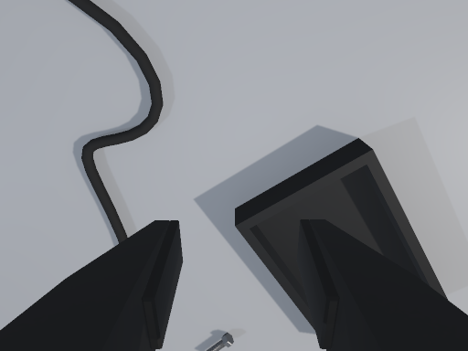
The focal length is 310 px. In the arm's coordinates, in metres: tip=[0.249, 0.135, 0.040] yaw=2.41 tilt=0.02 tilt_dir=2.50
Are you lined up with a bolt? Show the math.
Bolt: pixel (222, 343)
Where the gripper would land: (235, 122)
Error right in the picture ≈ -0.013 m
Error up in the picture ≈ -0.184 m
Picture right, in the arm's axes = (cos(yaw), sin(yaw)) = (cos(2.41), sin(2.41)) = (-0.744, 0.668)
Picture up, in the arm's axes = (-sin(yaw), cos(yaw)) = (-0.668, -0.744)
Move = error right * picture right + error up * picture up = -0.013 * (-0.744, 0.668) + (-0.184) * (-0.668, -0.744) = (0.133, 0.128) m
Goal = tip + move = (0.249, 0.135) + (0.133, 0.128) = (0.382, 0.263) m
Distance to move = sqrt(0.133^2 + 0.128^2) = 0.185 m
Lined up (within 0.02 m)? 0.185 >= 0.02, so no
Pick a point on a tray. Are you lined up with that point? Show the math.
Tray: pixel (337, 207)
Where the gripper would land: (235, 122)
Error right in the picture ≈ 0.068 m
Error up in the picture ≈ -0.058 m
Picture right, in the arm's axes = (cos(yaw), sin(yaw)) = (cos(2.41), sin(2.41)) = (-0.744, 0.668)
Picture up, in the arm's axes = (-sin(yaw), cos(yaw)) = (-0.668, -0.744)
Move = error right * picture right + error up * picture up = 0.068 * (-0.744, 0.668) + (-0.058) * (-0.668, -0.744) = (-0.012, 0.089) m
Goal = tip + move = (0.249, 0.135) + (-0.012, 0.089) = (0.237, 0.224) m
Distance to move = sqrt((-0.012)^2 + 0.089^2) = 0.090 m
Lined up (within 0.02 m)? 0.090 >= 0.02, so no
